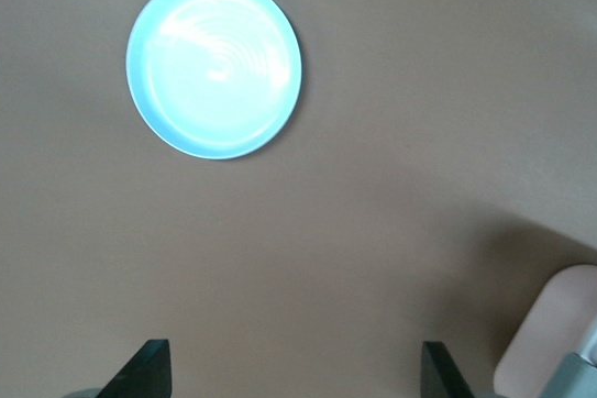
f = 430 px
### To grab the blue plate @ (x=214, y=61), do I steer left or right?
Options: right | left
left

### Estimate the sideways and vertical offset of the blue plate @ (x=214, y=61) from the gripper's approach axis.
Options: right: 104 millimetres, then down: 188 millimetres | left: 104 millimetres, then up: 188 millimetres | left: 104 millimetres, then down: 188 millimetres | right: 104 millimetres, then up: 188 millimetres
left: 104 millimetres, then up: 188 millimetres

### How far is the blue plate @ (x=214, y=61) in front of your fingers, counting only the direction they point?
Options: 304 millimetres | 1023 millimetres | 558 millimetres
304 millimetres

